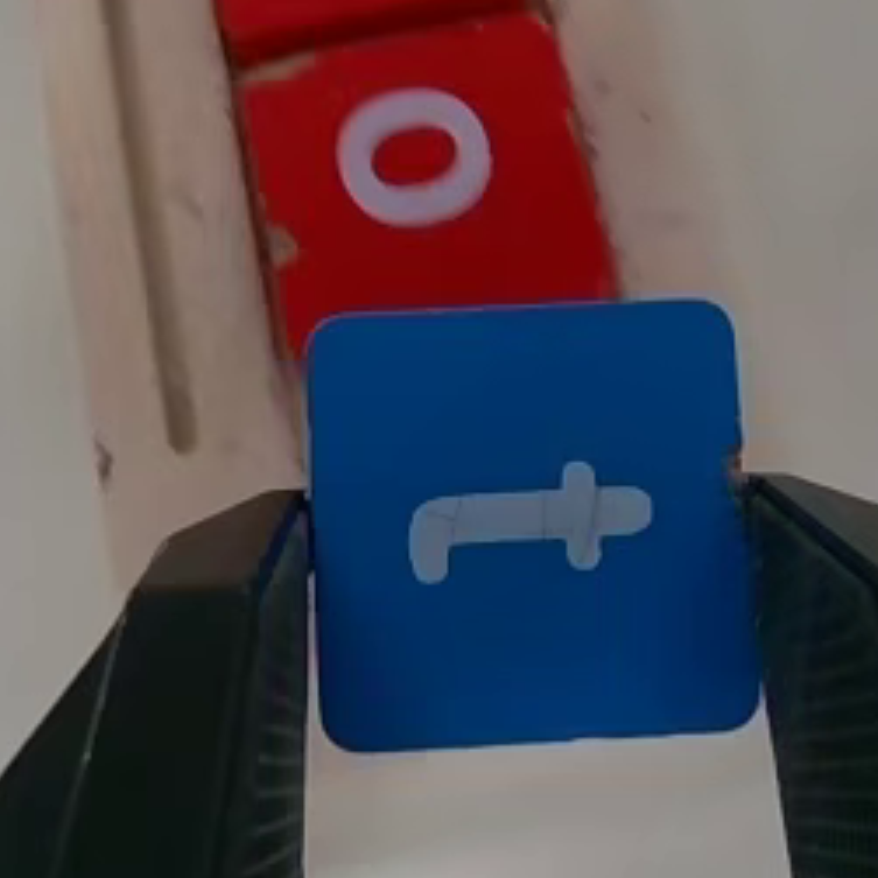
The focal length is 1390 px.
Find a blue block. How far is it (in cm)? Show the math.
Position in the image: (526, 501)
Endpoints: (515, 310), (542, 739)
Apparent size = sqrt((542 - 515)**2 + (739 - 310)**2) = 430 px
True size ~ 3.1 cm
Depth = focal length * true size / apparent size = 1390 * 3.1 / 430 = 10.0 cm
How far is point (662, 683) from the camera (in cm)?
9.7
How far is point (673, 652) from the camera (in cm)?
9.7
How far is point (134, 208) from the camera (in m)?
0.135
